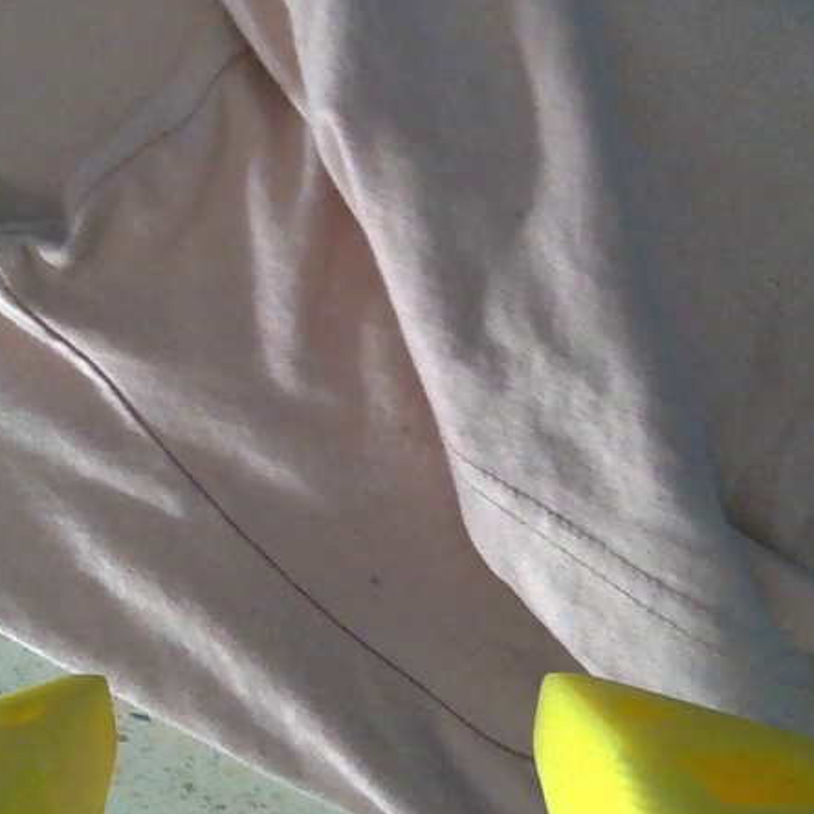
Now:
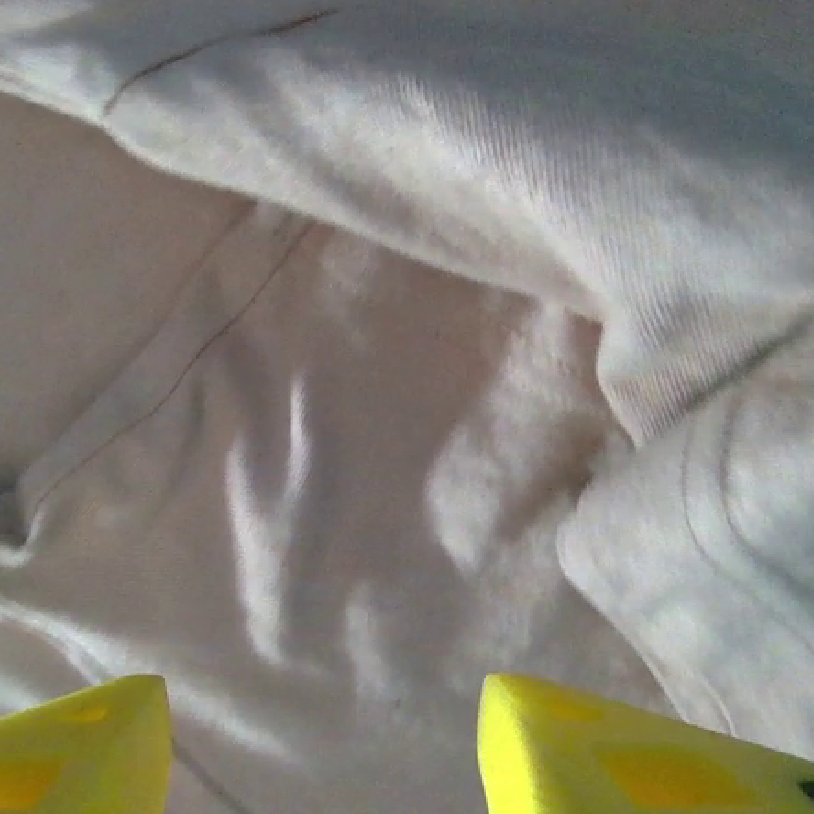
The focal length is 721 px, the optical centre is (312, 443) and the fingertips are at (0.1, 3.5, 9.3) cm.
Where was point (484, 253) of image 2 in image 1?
out of view
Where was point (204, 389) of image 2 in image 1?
[227, 103]
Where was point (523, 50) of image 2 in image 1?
out of view
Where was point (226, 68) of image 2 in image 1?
out of view
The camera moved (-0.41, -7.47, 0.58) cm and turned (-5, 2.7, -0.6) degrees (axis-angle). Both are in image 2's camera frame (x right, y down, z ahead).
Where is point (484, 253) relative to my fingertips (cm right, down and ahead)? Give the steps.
Same point in image 1: out of view, so can't triangulate
Depth ≈ 11.1 cm
Right of the camera = (x - centre x) × depth / focal length = (484 - 312) × 11.1 / 721 = 2.6 cm
Down from the camera = (y - centre y) × depth / focal length = (253 - 443) × 11.1 / 721 = -2.9 cm
Offset = (right, down, depth) - fingertips = (2.6, -2.9, 11.1) - (0.1, 3.5, 9.3) = (2.5, -6.4, 1.8) cm
Would the fingertips close on that exact spot? no
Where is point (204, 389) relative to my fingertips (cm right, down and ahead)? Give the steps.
Same point in image 1: (227, 103)
Lens distortion: small
Corrected for the turn = (227, 103) rotated by (5, -2.7, 0.6) degrees = (192, 19)
Parallax in y = 19 - 389 = -370 px
Pixels from centre = 19 - 443 = -424 px
Depth = (focal length × move down - pixels from centre × move ahead) / parallax = (721 × (-7.47) - (-424) × 0.58) / (-370) = (-5385.87 - (-245.92)) / (-370) = -5139.95 / (-370) = 13.9 cm
Right of the camera = (x - centre x) × depth / focal length = (204 - 312) × 13.9 / 721 = -2.1 cm
Down from the camera = (y - centre y) × depth / focal length = (389 - 443) × 13.9 / 721 = -1.0 cm
Offset = (right, down, depth) - fingertips = (-2.1, -1.0, 13.9) - (0.1, 3.5, 9.3) = (-2.2, -4.5, 4.6) cm
Would the fingertips close on that exact spot? no
